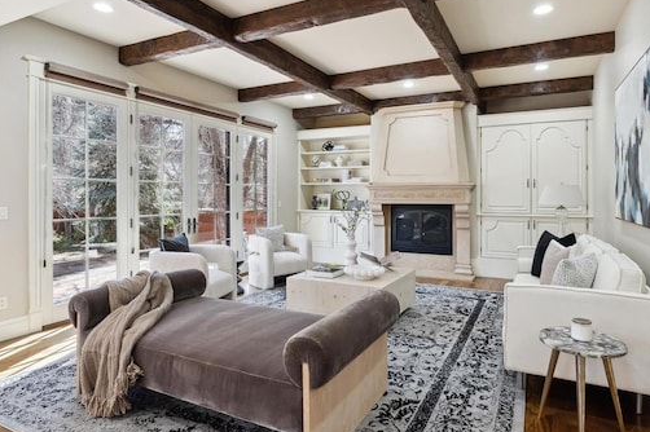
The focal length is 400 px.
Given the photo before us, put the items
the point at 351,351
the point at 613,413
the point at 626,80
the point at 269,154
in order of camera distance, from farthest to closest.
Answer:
the point at 269,154, the point at 626,80, the point at 613,413, the point at 351,351

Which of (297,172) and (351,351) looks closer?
(351,351)

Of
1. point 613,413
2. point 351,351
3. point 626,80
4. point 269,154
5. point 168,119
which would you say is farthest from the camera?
point 269,154

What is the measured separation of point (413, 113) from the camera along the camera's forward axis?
5825 mm

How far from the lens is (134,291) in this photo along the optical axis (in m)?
2.50

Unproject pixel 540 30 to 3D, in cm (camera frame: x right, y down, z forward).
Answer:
(195, -168, 346)

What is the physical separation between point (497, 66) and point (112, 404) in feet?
13.9

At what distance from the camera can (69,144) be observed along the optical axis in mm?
3687

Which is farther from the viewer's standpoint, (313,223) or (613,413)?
(313,223)

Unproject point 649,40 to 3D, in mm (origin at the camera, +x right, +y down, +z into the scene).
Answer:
(2041, -1103, 2377)

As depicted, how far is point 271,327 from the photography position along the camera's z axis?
2.19 meters

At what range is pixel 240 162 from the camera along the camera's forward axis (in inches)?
224

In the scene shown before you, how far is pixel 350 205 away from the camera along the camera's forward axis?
6.72 meters

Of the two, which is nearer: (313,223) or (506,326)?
(506,326)

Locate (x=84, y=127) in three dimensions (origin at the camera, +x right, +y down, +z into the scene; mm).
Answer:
(-2226, -832, 3804)

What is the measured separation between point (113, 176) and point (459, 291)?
3.93 meters

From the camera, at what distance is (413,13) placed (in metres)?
2.68

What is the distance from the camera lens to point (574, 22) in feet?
10.8

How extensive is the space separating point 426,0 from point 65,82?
124 inches

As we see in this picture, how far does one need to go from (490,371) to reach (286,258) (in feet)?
9.45

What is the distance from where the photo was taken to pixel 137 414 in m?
2.19

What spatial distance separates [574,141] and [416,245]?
2536 millimetres

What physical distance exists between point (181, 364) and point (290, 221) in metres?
4.92
